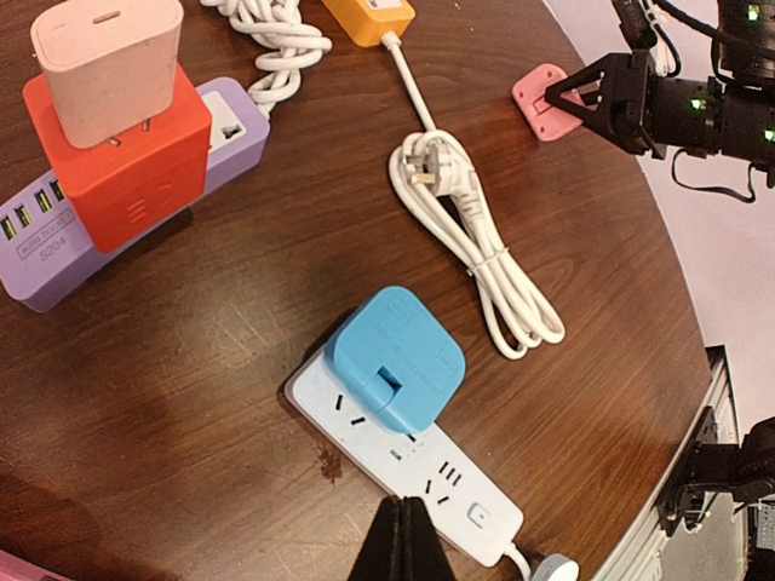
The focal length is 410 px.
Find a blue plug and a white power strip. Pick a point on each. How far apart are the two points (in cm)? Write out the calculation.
Blue plug: at (400, 363), depth ≈ 19.5 cm
White power strip: at (424, 465), depth ≈ 20.8 cm
Gap across the image ≈ 6.0 cm
Depth gap = 20.8 - 19.5 = 1.3 cm
Distance = sqrt(gap across the image^2 + depth gap^2) = sqrt(6.0^2 + 1.3^2) = 6.1 cm
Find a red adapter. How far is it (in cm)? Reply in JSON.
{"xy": [125, 184], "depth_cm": 11.6}
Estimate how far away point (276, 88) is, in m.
0.213
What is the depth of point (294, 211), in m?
0.230
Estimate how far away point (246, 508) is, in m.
0.185
